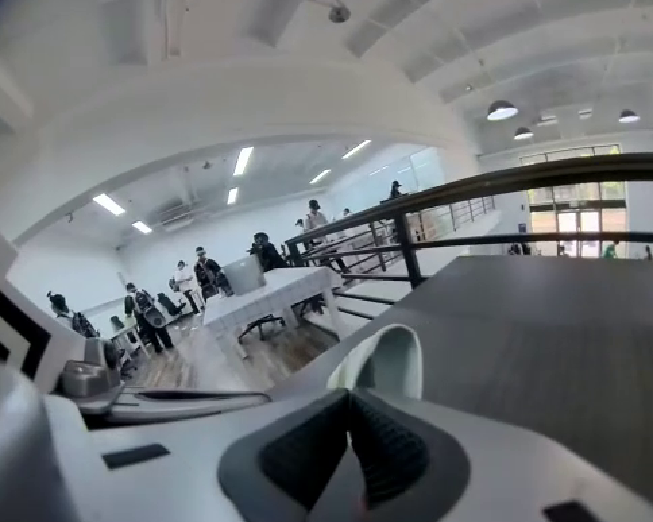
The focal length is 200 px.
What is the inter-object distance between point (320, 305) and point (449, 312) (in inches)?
77.78

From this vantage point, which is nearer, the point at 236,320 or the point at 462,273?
the point at 462,273

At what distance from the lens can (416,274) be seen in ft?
3.283

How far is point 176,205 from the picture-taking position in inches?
207.85

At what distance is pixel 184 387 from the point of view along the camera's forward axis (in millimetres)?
1799

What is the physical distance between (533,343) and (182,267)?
6.712 meters

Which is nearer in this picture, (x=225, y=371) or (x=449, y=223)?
(x=225, y=371)

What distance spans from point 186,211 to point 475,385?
6.898 metres

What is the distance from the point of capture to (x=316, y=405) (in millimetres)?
80

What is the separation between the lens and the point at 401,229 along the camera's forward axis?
975 mm

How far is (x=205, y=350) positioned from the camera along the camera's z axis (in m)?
2.679

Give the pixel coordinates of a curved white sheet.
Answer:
(386, 359)

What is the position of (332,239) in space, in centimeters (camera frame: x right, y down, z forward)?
(9.8, -36.1, 342.6)

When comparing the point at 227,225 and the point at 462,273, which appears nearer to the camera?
the point at 462,273

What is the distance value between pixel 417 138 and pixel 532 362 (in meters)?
4.481

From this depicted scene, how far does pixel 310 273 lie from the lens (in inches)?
51.44

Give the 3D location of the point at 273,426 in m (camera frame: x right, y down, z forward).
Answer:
(-0.021, 0.059, 0.060)

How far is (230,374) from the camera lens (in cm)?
181.3
